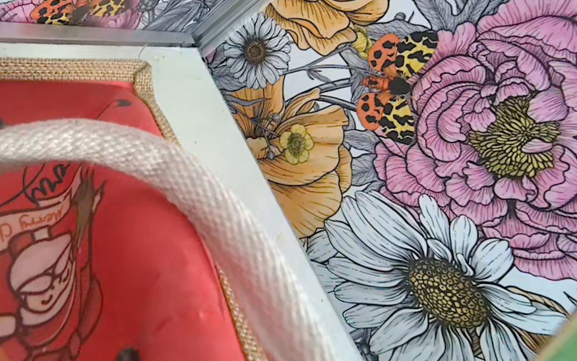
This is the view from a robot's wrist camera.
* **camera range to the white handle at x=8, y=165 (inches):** 4.2
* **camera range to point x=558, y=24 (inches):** 26.1
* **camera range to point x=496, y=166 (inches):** 28.5
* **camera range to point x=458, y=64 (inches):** 27.8
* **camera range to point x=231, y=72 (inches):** 32.4
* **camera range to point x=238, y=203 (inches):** 4.4
